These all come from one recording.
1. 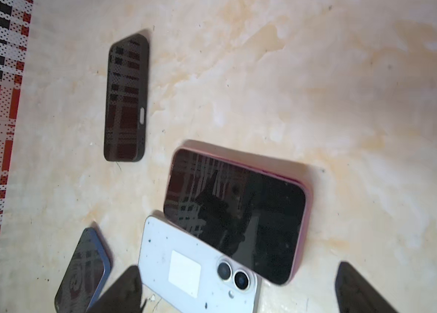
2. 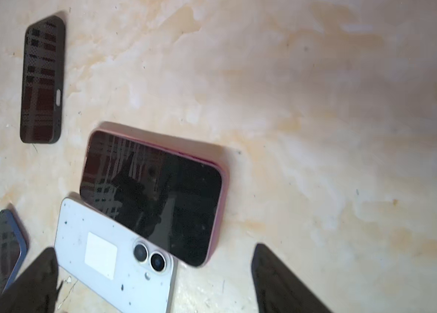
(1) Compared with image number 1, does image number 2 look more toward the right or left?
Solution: right
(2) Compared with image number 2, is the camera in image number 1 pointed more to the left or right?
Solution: left
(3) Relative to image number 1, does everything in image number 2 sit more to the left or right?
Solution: left
